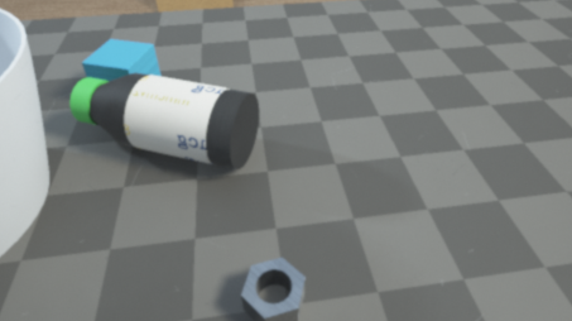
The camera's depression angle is 44°.
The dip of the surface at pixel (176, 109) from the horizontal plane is 36°.
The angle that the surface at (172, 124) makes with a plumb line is 32°.
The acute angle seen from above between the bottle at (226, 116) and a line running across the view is 17°.
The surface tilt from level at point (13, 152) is 78°.
